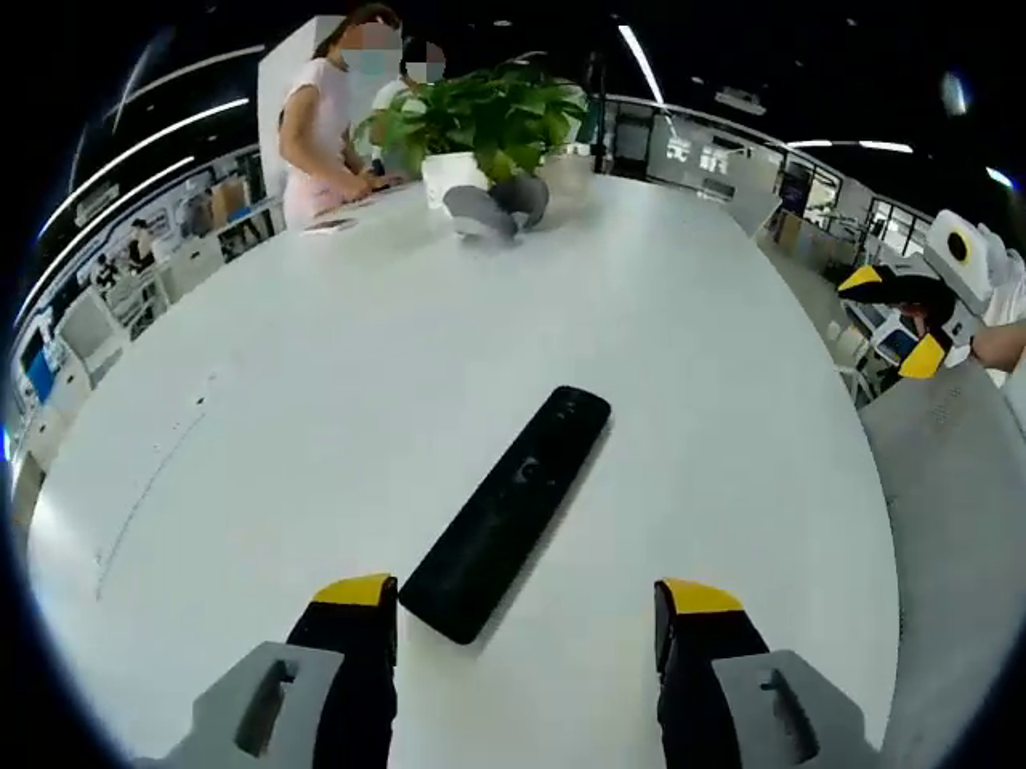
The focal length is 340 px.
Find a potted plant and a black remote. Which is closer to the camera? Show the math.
Potted plant: pixel (483, 127), depth ≈ 36.2 cm
Black remote: pixel (465, 575), depth ≈ 13.0 cm
Compare the depths: 13.0 < 36.2
Answer: black remote
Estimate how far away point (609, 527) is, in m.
0.161
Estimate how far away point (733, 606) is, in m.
0.075
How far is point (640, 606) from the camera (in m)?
0.133
